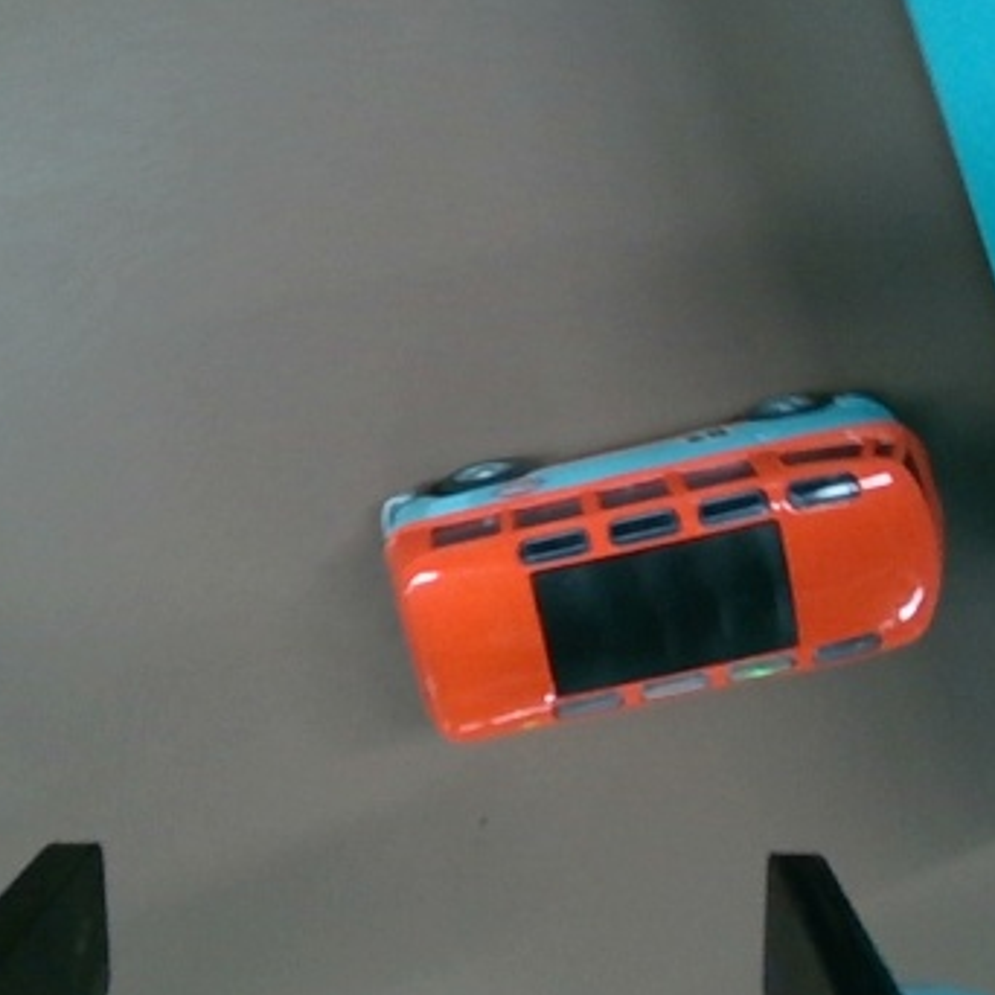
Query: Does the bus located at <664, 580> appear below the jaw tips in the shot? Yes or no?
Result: No.
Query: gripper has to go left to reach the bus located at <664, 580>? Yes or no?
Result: No
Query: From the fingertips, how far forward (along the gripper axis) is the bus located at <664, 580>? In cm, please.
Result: Close to 6.5 centimeters.
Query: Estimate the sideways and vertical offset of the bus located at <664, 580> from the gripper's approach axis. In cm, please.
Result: Move the gripper 4.0 centimeters to the right and 3.0 centimeters up.
